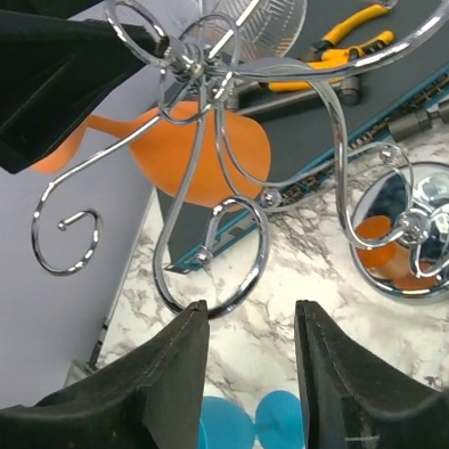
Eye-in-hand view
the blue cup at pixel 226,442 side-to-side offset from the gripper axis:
left by 33 mm
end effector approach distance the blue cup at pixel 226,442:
42 mm
